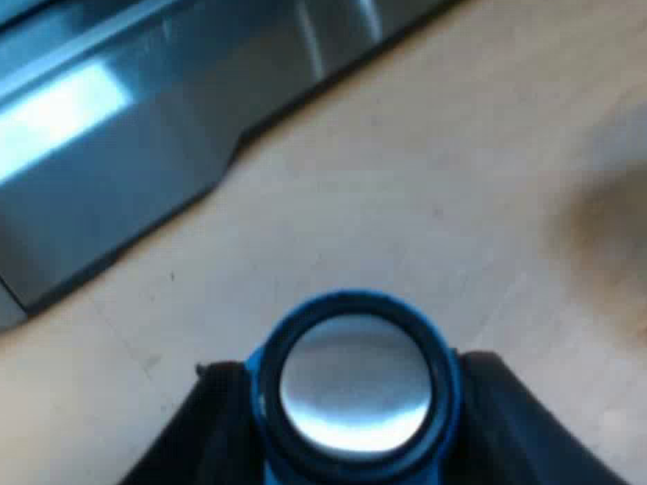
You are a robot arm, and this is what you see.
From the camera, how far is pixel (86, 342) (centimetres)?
21 cm, roughly.

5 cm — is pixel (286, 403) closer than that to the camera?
no

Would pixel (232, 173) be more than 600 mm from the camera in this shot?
no

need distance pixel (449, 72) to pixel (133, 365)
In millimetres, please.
Just about 126 mm.

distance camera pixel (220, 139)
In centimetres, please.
I'd estimate 21 cm.

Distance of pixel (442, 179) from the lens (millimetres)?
Maybe 239 mm.

